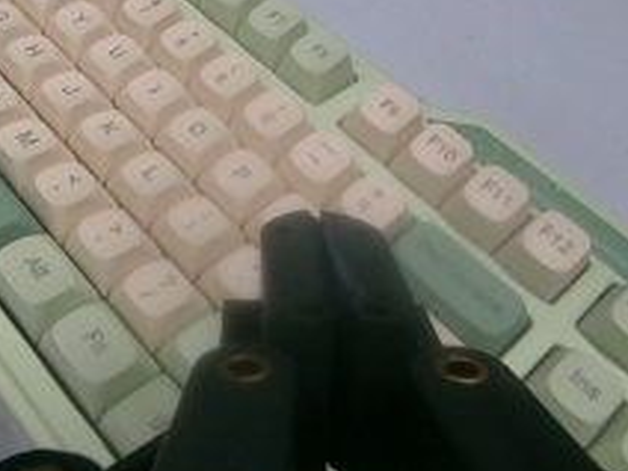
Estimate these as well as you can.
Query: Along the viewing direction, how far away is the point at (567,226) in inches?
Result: 6.6 inches
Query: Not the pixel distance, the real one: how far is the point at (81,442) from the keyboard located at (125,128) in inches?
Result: 3.3 inches
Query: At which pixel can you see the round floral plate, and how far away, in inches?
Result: Can't see any round floral plate
